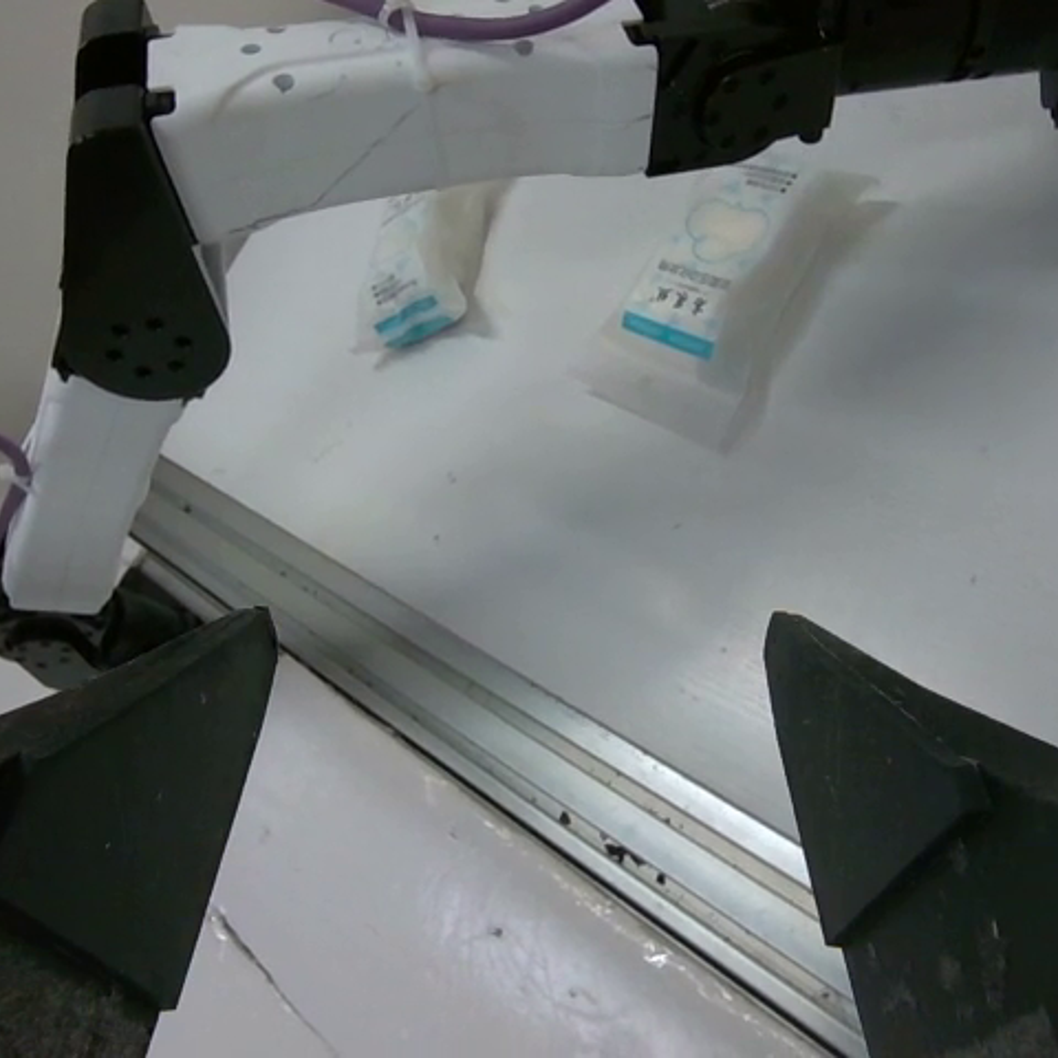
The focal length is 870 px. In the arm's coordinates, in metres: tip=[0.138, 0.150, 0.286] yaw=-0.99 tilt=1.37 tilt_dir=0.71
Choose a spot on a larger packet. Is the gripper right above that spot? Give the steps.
Larger packet: at (719, 276)
Going straight down, the gripper lands at: (873, 819)
Offset right in the picture ≈ -0.029 m
Offset up in the picture ≈ 0.271 m
Picture right, in the arm's axes = (cos(yaw), sin(yaw)) = (cos(-0.99), sin(-0.99)) = (0.549, -0.836)
Picture up, in the arm's axes = (-sin(yaw), cos(yaw)) = (0.836, 0.549)
Move = offset right × picture right + offset up × picture up = -0.029 × (0.549, -0.836) + 0.271 × (0.836, 0.549) = (0.211, 0.173) m
Target = tip + move = (0.138, 0.150) + (0.211, 0.173) = (0.349, 0.323) m
Length of the move = √(0.211² + 0.173²) = 0.273 m
Lined up (within 0.02 m)? 0.273 ≥ 0.02, so no
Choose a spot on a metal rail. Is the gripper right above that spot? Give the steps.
Metal rail: at (483, 684)
Going straight down, the gripper lands at: (873, 819)
Offset right in the picture ≈ -0.200 m
Offset up in the picture ≈ 0.086 m
Picture right, in the arm's axes = (cos(yaw), sin(yaw)) = (cos(-0.99), sin(-0.99)) = (0.549, -0.836)
Picture up, in the arm's axes = (-sin(yaw), cos(yaw)) = (0.836, 0.549)
Move = offset right × picture right + offset up × picture up = -0.200 × (0.549, -0.836) + 0.086 × (0.836, 0.549) = (-0.038, 0.214) m
Target = tip + move = (0.138, 0.150) + (-0.038, 0.214) = (0.100, 0.364) m
Length of the move = √((-0.038)² + 0.214²) = 0.217 m
Lined up (within 0.02 m)? 0.217 ≥ 0.02, so no
